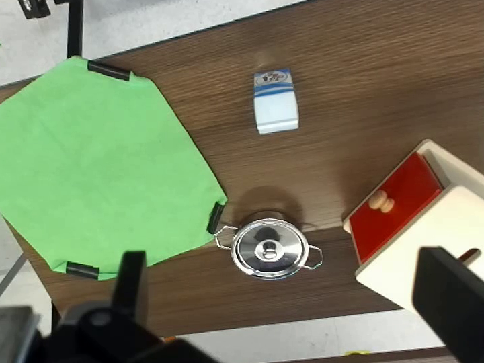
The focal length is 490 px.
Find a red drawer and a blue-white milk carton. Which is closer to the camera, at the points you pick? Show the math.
Red drawer: pixel (398, 206), depth ≈ 54.4 cm
Blue-white milk carton: pixel (275, 101), depth ≈ 48.6 cm
Comparison: 48.6 < 54.4
Closer to the camera: blue-white milk carton
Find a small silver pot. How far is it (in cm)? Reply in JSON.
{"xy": [223, 238], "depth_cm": 68.5}
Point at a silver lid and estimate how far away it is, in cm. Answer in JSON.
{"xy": [271, 248], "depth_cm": 66.6}
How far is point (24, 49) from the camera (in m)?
1.260
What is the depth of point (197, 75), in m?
0.556
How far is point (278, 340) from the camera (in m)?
1.766
